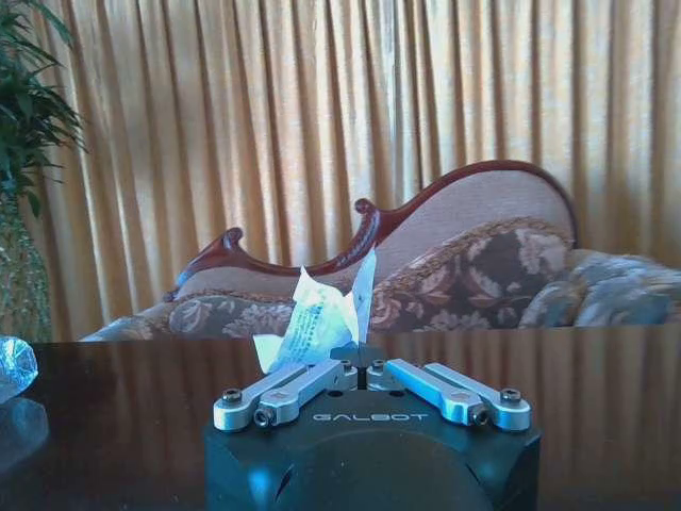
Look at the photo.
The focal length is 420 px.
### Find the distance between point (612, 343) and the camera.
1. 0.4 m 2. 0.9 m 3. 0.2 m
1

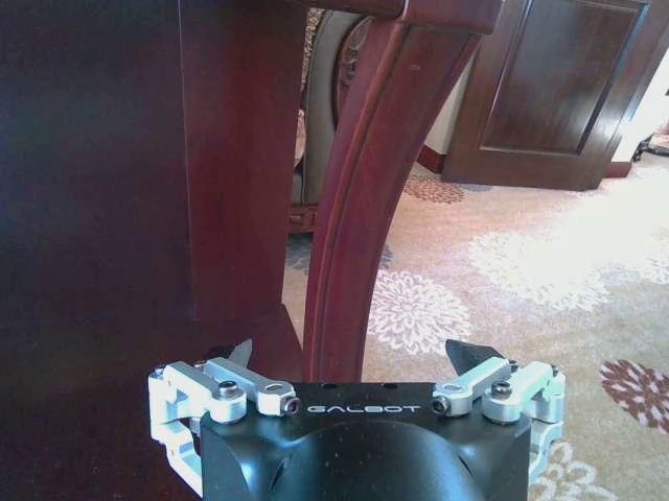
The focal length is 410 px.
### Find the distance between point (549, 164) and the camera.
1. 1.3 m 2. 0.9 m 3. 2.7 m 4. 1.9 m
4

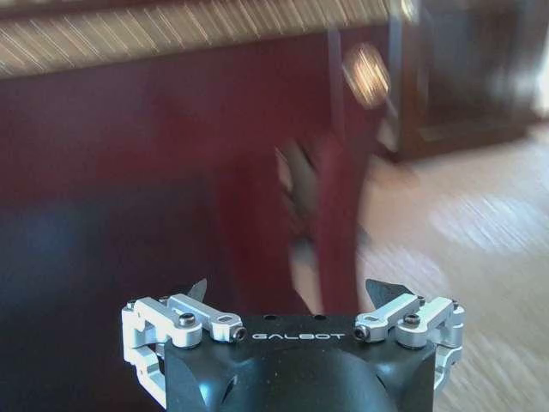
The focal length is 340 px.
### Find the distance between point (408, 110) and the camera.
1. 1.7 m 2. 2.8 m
1

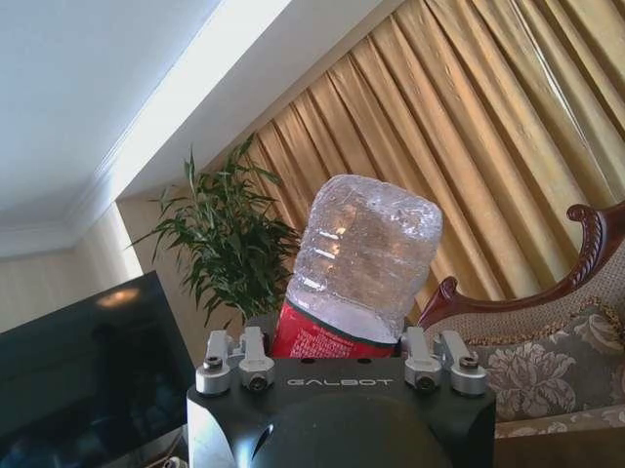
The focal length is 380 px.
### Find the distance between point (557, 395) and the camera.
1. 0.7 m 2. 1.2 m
2

